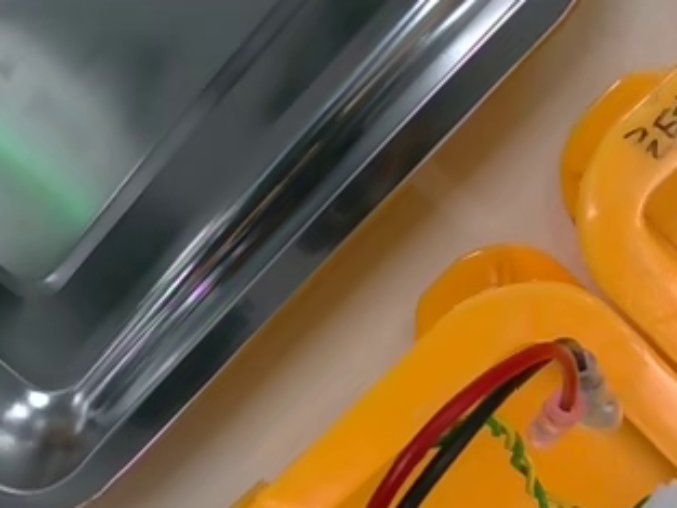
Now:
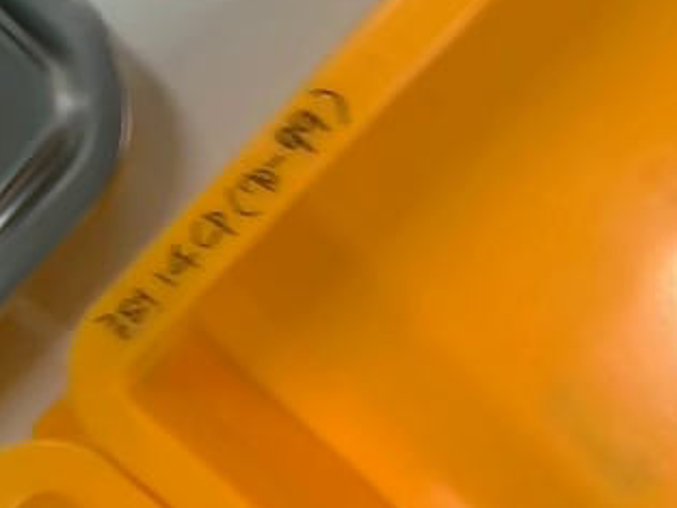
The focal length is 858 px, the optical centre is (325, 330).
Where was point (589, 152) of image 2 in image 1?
out of view
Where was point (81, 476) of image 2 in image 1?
[575, 324]
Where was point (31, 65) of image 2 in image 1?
out of view
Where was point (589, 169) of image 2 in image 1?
out of view
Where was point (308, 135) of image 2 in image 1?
out of view
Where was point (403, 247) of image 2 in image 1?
out of view
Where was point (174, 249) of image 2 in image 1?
out of view
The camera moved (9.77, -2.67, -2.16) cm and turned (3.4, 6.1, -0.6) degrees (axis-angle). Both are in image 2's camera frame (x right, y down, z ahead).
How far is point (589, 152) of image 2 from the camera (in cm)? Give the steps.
Same point in image 1: out of view, so can't triangulate
Estimated depth ≈ 25.9 cm
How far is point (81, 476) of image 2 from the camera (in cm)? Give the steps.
Same point in image 1: (575, 324)
Lens distortion: small
With the camera's turn undone = (575, 324) rotated by (-3.4, -6.1, 0.6) degrees = (479, 377)
Parallax in x = 479 − 81 = 398 px
Pixels from centre = 479 − 325 = 154 px
Depth = (focal length × move right − pixels from centre × move ahead) ÷ parallax = (858 × 9.77 − 154 × (-2.16)) ÷ 398 = (8382.66 − (-332.64)) ÷ 398 = 8715.3 ÷ 398 = 21.9 cm
